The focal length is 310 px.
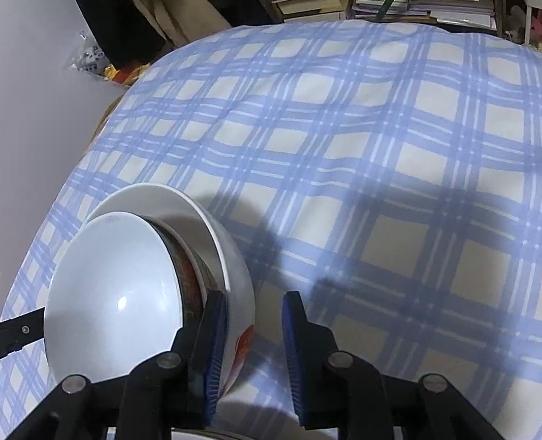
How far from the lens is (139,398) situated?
0.060 meters

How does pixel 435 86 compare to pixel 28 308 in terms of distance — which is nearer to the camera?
pixel 435 86

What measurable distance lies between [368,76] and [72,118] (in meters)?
1.108

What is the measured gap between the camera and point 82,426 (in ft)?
0.169

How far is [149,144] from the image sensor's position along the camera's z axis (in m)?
0.293

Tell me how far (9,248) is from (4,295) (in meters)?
0.191

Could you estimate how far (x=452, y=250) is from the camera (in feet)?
0.468

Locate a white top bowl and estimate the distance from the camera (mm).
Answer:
(115,305), 173 mm

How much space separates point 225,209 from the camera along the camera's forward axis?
214 millimetres

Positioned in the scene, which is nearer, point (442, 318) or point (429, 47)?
point (442, 318)

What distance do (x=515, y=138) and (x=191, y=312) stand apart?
21.0cm

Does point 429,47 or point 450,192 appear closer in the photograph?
point 450,192

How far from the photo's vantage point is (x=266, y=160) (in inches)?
8.65

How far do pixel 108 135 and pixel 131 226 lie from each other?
11.17 inches

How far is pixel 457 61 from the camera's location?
0.187 m

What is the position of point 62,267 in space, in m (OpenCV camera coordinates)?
(-0.126, 0.029, 0.159)

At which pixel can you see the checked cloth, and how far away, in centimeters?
(432, 214), 15.4 centimeters

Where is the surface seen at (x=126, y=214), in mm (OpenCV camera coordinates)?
(-73, -3, 147)

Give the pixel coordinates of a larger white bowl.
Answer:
(198, 219)

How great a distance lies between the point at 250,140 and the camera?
0.236 meters

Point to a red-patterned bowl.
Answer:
(191, 285)
